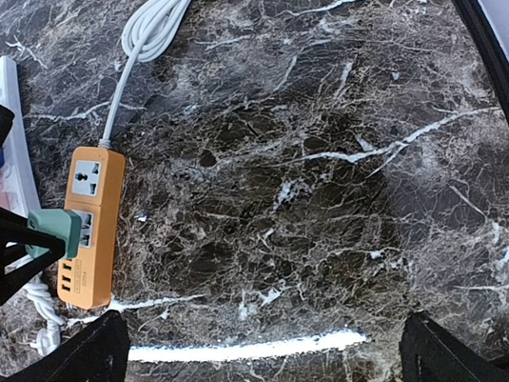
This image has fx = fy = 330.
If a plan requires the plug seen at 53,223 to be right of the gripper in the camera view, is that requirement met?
no
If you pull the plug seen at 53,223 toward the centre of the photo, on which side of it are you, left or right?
right
